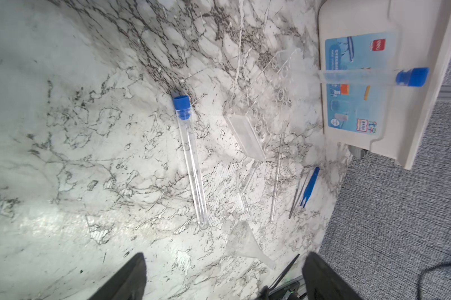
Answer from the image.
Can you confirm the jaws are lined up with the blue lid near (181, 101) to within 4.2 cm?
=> no
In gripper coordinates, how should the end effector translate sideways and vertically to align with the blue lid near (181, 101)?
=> left by 3.9 cm, up by 5.1 cm
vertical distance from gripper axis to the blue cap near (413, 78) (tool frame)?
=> up by 6.4 cm
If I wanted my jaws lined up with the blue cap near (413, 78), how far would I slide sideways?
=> right by 25.6 cm
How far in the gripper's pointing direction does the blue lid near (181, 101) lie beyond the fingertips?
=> 12.7 cm
